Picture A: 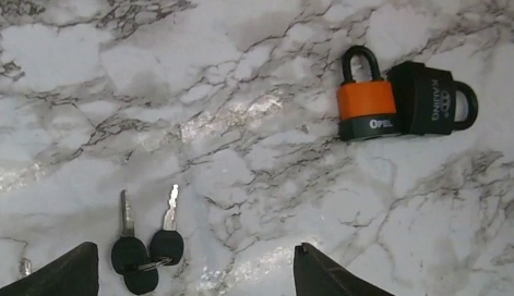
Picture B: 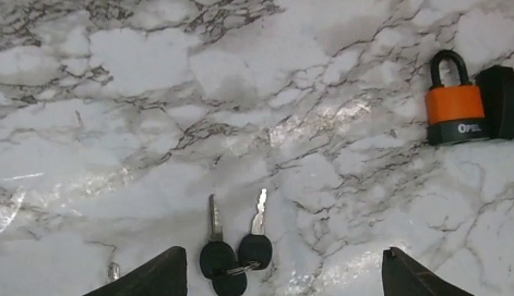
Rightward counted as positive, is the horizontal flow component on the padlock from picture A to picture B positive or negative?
Positive.
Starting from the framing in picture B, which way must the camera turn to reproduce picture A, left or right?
Right.
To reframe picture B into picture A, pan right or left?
Right.
